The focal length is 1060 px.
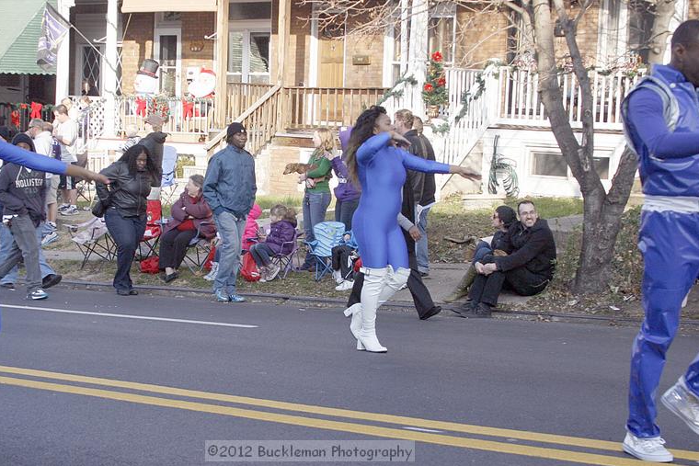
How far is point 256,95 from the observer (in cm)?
2462

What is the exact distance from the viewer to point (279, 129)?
23.6m

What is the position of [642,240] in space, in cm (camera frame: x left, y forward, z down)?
(-155, 568, 4)

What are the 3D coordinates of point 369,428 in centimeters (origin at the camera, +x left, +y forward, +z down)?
(-12, 628, 116)

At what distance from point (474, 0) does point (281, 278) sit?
4359 millimetres

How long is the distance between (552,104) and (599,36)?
10.1 meters

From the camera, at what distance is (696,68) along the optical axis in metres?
5.58

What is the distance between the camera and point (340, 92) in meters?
23.1

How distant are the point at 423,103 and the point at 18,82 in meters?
15.1

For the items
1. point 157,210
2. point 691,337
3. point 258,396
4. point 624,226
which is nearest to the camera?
point 258,396

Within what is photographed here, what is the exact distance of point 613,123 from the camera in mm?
19486

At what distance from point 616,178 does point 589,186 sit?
0.36 metres

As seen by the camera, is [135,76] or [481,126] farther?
[135,76]

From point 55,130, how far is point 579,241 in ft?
39.2

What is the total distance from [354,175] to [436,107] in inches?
452

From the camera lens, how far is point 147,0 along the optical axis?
24944mm

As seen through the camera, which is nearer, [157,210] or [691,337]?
[691,337]

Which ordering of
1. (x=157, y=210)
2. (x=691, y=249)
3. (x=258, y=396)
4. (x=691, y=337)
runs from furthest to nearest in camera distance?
(x=157, y=210), (x=691, y=337), (x=258, y=396), (x=691, y=249)

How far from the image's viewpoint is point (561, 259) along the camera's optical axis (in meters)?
12.7

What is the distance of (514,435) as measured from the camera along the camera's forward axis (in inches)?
244

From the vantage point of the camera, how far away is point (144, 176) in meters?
13.2

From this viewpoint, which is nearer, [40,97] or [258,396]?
[258,396]

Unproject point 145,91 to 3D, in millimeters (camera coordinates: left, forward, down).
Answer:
(4785, 24727, -3328)
